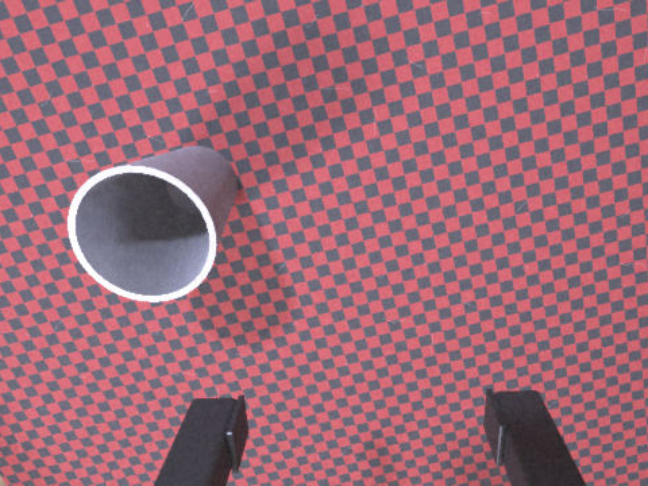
the cup seen at (154,222) distance to camera - 0.310 meters
camera range to point (218,189) - 0.273 meters
point (169,432) ↔ point (218,189) distance - 0.234 meters
